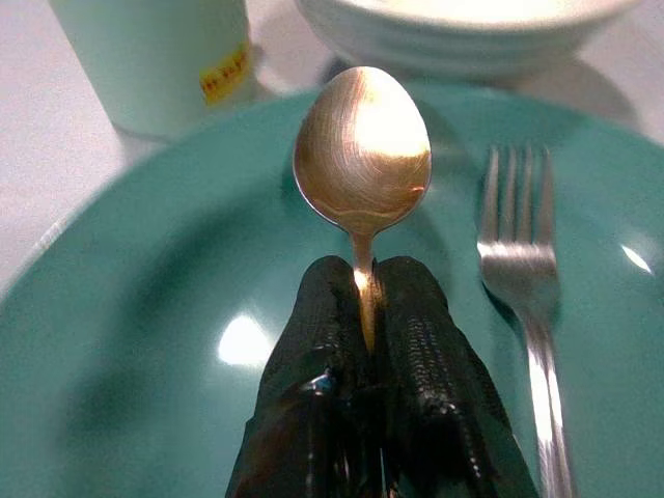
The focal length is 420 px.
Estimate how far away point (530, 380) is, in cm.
11.6
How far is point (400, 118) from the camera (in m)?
0.124
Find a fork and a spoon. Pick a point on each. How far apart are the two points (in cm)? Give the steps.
Fork: at (516, 243), depth ≈ 13.6 cm
Spoon: at (363, 156), depth ≈ 12.0 cm
Gap across the image ≈ 5.7 cm
Depth gap = 13.6 - 12.0 = 1.6 cm
Straight-line distance = √(gap across the image² + depth gap²) = √(5.7² + 1.6²) = 5.9 cm
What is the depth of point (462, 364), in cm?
6.4
